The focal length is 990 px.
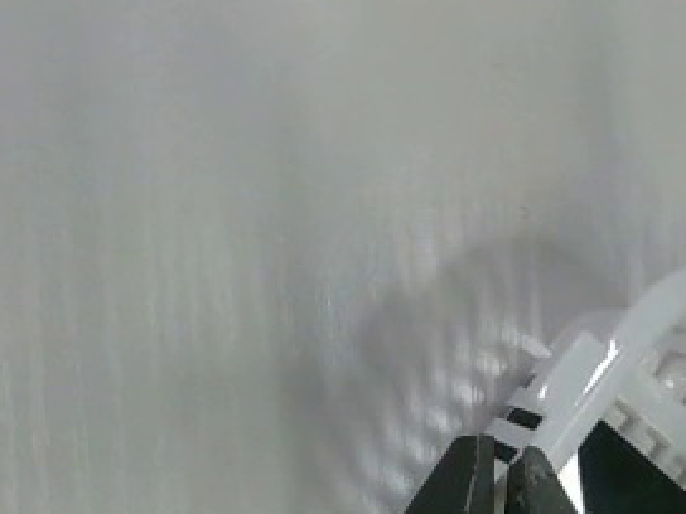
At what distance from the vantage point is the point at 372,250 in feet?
0.591

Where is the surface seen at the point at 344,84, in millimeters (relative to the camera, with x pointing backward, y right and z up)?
(-178, 1, 30)

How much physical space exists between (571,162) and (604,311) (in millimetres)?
30

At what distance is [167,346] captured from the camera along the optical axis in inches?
6.75

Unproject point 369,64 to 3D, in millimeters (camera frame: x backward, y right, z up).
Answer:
(-179, 5, 34)

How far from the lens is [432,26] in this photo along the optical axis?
7.14 inches

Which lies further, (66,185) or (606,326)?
(606,326)

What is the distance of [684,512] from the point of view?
194 mm

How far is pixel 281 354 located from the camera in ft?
0.579

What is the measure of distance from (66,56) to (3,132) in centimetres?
1.5

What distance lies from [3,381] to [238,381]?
0.037 m

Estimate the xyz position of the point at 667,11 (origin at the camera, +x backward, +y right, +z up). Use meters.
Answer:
(-0.194, 0.065, 0.049)

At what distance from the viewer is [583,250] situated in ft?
0.628

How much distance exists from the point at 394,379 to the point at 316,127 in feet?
0.155

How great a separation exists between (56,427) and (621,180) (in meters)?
0.114

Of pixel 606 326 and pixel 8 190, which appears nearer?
pixel 8 190

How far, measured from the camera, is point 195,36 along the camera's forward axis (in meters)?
0.171

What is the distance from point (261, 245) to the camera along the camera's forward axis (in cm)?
17.5

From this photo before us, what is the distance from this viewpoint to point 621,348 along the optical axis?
0.183 m

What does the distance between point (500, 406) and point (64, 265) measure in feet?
0.269
